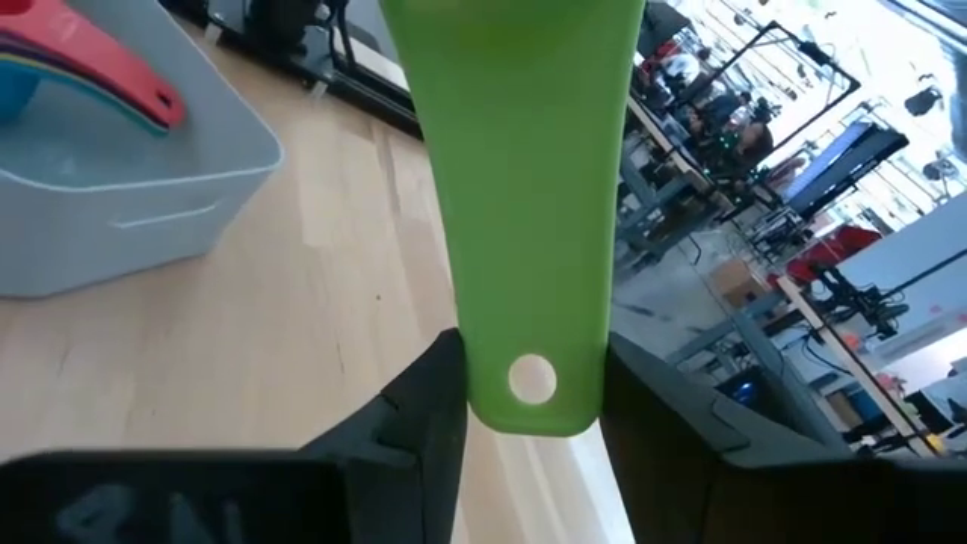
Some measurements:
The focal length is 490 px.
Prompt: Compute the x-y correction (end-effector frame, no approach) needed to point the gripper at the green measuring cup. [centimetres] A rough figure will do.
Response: left: 0 cm, up: 6 cm

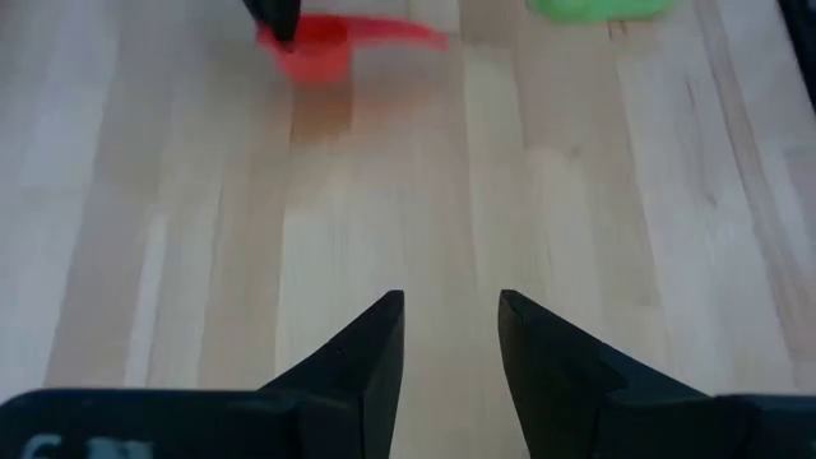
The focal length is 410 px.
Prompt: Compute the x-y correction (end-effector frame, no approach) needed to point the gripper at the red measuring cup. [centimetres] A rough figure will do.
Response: left: 9 cm, up: 7 cm

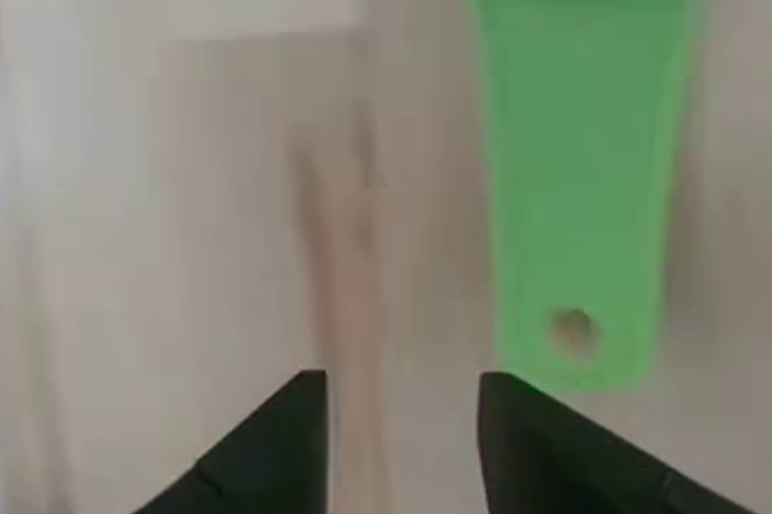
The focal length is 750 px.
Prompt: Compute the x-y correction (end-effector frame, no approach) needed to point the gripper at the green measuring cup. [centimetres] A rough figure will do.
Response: right: 3 cm, up: 4 cm

